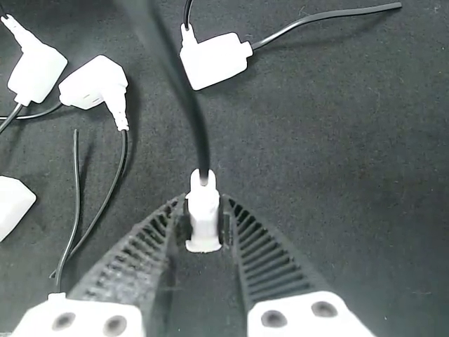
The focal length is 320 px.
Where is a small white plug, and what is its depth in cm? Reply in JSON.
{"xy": [203, 210], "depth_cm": 12.6}
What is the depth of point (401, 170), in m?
0.227
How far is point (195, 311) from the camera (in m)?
0.225
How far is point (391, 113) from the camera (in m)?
0.238
